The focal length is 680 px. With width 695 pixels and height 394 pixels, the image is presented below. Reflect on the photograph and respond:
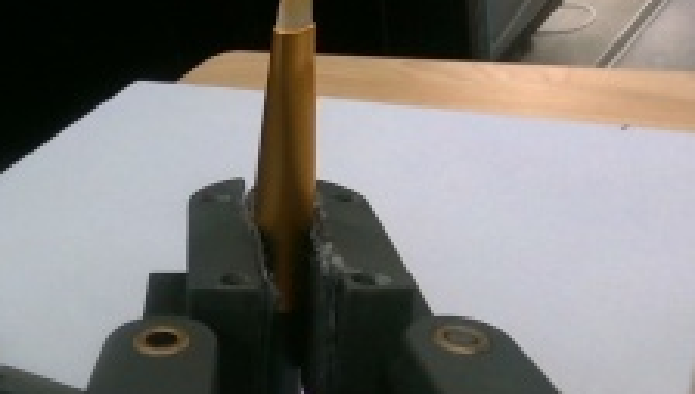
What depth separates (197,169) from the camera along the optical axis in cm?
43.7

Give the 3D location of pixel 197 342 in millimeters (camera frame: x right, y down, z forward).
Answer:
(-17, 16, 74)

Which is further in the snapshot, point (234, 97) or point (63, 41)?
point (63, 41)

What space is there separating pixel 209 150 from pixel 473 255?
0.692ft

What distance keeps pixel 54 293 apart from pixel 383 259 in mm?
320

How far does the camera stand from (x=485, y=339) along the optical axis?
0.081m

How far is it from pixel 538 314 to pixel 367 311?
21.4cm

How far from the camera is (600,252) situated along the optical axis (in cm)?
30.7

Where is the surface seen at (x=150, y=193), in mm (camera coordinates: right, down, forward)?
(-127, -3, 425)

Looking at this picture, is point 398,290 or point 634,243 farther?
point 634,243

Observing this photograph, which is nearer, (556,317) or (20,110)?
(556,317)

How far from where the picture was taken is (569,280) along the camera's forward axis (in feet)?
0.970

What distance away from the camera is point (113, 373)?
6.6cm

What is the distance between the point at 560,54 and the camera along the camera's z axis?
1.956 meters

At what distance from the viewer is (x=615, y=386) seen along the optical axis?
0.248m

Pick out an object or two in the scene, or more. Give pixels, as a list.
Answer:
- stick (286,94)

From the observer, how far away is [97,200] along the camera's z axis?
431 mm

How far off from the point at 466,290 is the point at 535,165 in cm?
9.7
